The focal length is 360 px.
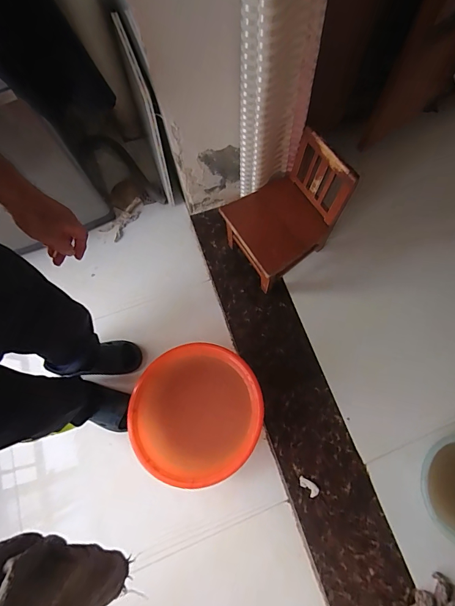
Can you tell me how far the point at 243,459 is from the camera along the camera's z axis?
1.136m

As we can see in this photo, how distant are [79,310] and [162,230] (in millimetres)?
671

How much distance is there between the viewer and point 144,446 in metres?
1.157

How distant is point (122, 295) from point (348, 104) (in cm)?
125.9

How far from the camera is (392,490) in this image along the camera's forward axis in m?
1.182

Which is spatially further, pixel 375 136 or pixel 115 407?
pixel 375 136

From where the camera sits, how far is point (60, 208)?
548 mm

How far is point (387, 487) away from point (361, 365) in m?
0.393

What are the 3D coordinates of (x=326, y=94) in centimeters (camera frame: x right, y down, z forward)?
(42.9, -90.5, 139.9)

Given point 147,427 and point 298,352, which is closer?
point 147,427

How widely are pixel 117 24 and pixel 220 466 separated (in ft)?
4.554

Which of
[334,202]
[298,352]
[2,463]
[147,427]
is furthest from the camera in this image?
[2,463]

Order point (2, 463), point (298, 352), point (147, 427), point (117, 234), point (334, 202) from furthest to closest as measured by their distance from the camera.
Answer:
point (2, 463)
point (117, 234)
point (298, 352)
point (147, 427)
point (334, 202)

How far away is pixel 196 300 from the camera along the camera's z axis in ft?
4.659

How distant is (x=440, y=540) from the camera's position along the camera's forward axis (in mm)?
1113

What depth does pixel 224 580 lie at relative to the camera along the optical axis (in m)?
1.236

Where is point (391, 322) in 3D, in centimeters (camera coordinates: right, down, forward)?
(66.4, 6.9, 138.8)

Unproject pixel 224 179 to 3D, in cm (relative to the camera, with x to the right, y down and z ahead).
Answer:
(-0.7, -48.4, 132.2)

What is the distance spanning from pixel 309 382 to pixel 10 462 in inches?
67.16

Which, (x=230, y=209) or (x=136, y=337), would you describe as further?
(x=136, y=337)

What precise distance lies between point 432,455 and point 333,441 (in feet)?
1.043

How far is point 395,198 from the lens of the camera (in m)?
1.492

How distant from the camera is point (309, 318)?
53.74 inches
